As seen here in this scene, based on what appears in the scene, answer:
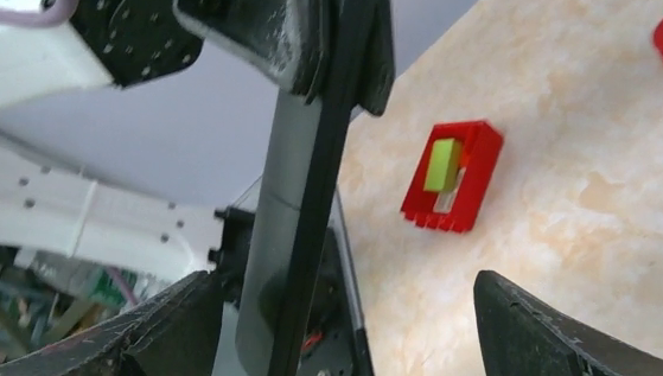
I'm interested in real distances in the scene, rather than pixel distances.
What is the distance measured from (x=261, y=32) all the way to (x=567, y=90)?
1.231 ft

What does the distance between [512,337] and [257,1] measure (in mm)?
111

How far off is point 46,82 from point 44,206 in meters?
0.131

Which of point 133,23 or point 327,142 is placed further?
point 133,23

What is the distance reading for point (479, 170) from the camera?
45.0cm

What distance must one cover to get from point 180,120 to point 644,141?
581 millimetres

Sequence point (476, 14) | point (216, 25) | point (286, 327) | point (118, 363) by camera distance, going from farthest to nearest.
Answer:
point (476, 14)
point (216, 25)
point (286, 327)
point (118, 363)

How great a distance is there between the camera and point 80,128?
722 mm

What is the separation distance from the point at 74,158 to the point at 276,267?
2.318 ft

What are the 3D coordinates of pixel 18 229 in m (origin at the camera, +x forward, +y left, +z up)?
(0.401, 0.238, -0.032)

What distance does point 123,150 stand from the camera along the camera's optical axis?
75.4 cm

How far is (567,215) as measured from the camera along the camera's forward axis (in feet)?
1.253

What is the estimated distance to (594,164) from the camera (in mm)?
385

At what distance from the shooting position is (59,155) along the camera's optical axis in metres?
0.744

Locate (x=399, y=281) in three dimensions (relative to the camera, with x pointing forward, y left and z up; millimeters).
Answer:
(488, -65, -90)

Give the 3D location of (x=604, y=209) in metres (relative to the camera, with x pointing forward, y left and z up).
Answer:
(0.362, -0.199, -0.016)

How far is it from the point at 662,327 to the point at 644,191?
0.097 m

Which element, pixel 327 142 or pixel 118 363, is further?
pixel 327 142

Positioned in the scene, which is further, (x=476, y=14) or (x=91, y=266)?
(x=91, y=266)

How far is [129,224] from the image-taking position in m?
0.425

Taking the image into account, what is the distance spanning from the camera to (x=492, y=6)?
0.576 metres

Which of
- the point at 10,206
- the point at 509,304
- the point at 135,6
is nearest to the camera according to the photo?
the point at 509,304

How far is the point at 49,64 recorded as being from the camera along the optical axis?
0.973ft
